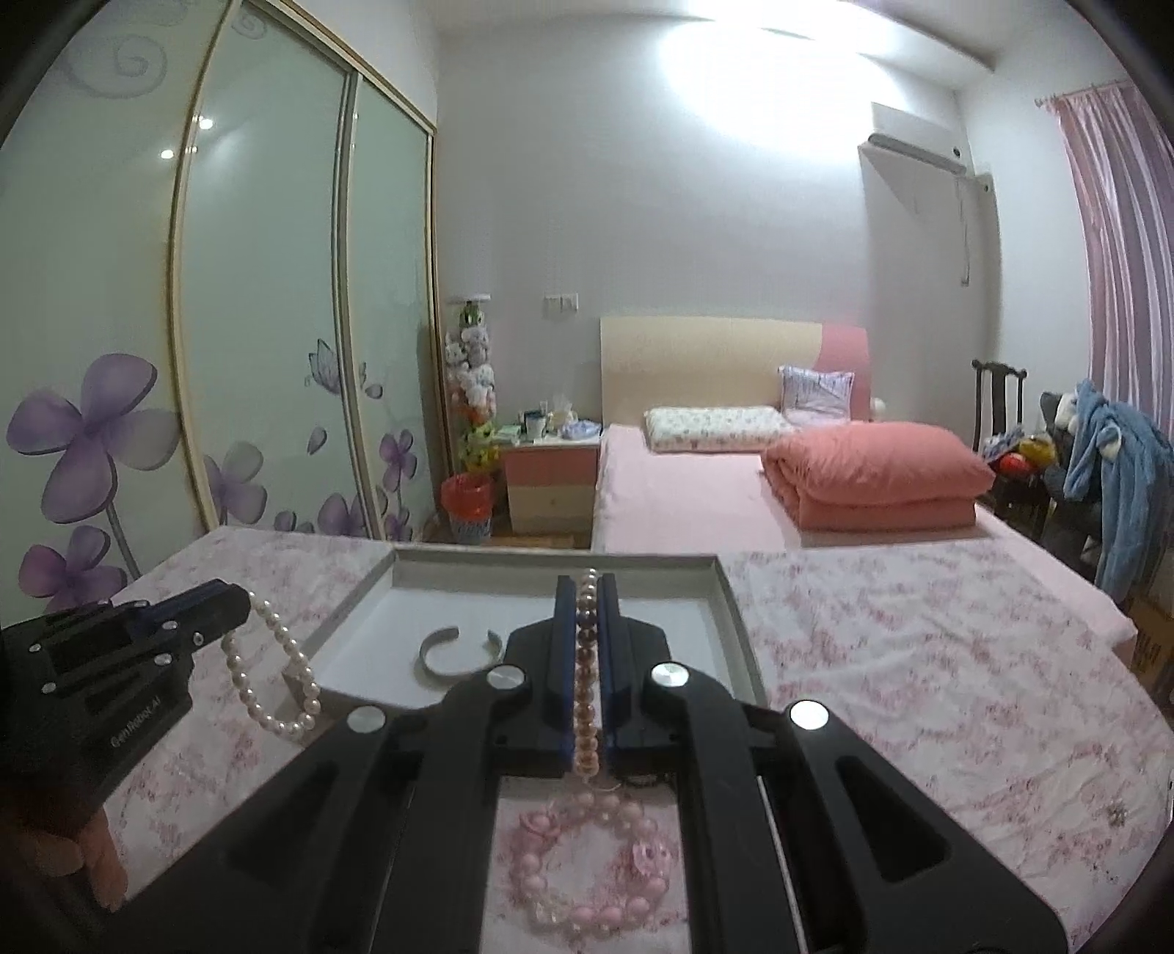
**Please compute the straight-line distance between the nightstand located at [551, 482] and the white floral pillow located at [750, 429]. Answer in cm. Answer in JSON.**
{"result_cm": 93.0}

